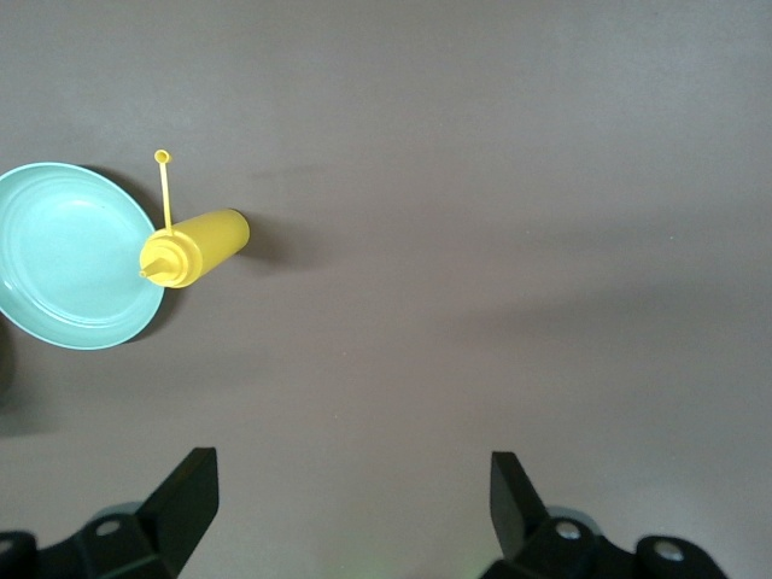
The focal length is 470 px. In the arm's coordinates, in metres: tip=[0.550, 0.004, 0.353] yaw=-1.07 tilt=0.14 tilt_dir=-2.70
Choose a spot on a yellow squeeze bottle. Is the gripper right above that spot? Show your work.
Yellow squeeze bottle: pixel (183, 250)
Where the gripper would land: (378, 264)
Error right in the image ≈ -0.144 m
Error up in the image ≈ 0.043 m
Image right, in the arm's axes = (cos(yaw), sin(yaw)) = (cos(-1.07), sin(-1.07)) = (0.480, -0.877)
Image up, in the arm's axes = (-sin(yaw), cos(yaw)) = (0.877, 0.480)
Move = error right × image right + error up × image up = -0.144 × (0.480, -0.877) + 0.043 × (0.877, 0.480) = (-0.031, 0.147) m
Goal = tip + move = (0.550, 0.004) + (-0.031, 0.147) = (0.519, 0.151) m
Distance to move = √((-0.031)² + 0.147²) = 0.150 m
Lined up (within 0.02 m)? 0.150 ≥ 0.02, so no
